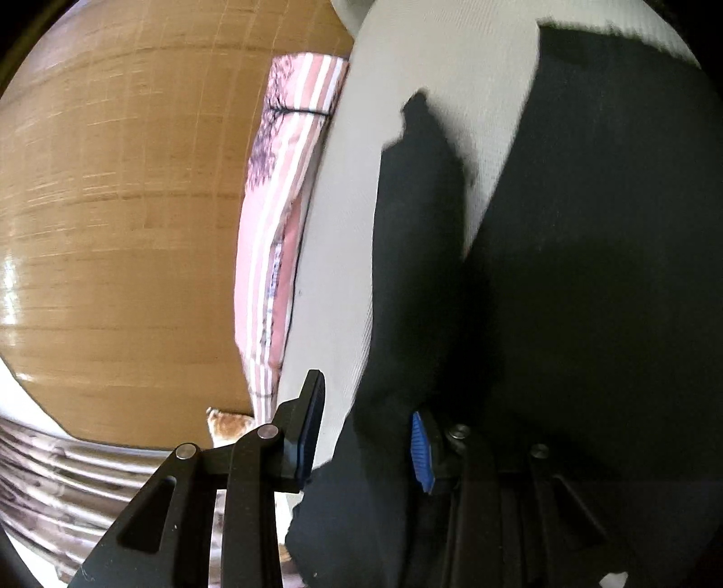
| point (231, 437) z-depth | 914 mm |
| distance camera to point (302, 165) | 313 mm |
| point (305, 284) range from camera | 379 mm |
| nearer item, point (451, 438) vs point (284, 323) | Point (451, 438) |
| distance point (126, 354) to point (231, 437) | 514 mm |
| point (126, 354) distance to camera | 608 mm |
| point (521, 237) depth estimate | 95 mm |
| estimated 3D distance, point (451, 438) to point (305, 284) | 328 mm |
